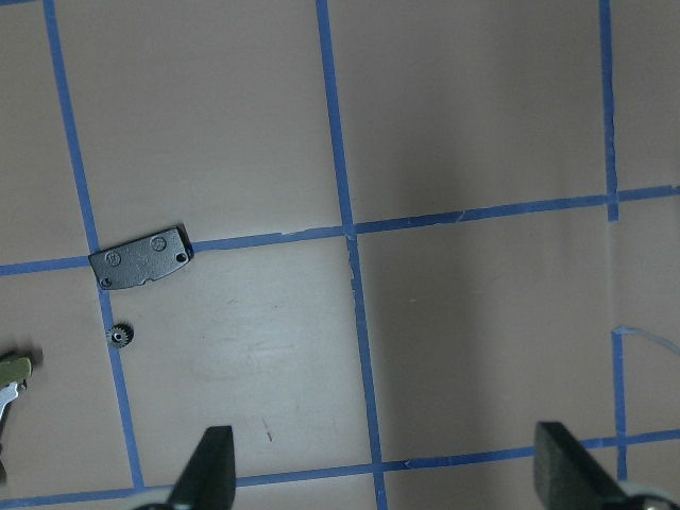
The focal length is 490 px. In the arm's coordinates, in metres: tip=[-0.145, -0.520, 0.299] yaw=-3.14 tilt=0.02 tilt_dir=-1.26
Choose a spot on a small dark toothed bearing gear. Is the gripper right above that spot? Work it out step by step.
Small dark toothed bearing gear: pixel (121, 334)
Spot straight below the gripper: (360, 286)
Offset right in the image ≈ -0.227 m
Offset up in the image ≈ -0.040 m
Image right, in the arm's axes = (cos(yaw), sin(yaw)) = (cos(-3.14), sin(-3.14)) = (-1.000, -0.002)
Image up, in the arm's axes = (-sin(yaw), cos(yaw)) = (0.002, -1.000)
Move = offset right × image right + offset up × image up = -0.227 × (-1.000, -0.002) + (-0.040) × (0.002, -1.000) = (0.227, 0.040) m
New position = tip + move = (-0.145, -0.520) + (0.227, 0.040) = (0.082, -0.480) m
Distance to move = √(0.227² + 0.040²) = 0.230 m
Lined up (within 0.02 m)? 0.230 ≥ 0.02, so no
